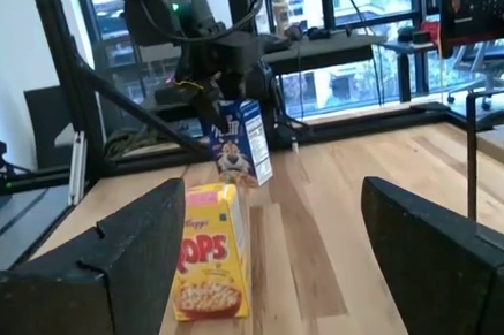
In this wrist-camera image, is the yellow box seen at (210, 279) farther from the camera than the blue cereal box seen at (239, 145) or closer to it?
closer

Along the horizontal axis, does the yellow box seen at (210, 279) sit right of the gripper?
no

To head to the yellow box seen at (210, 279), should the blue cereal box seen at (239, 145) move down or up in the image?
down

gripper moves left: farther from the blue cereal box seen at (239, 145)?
no

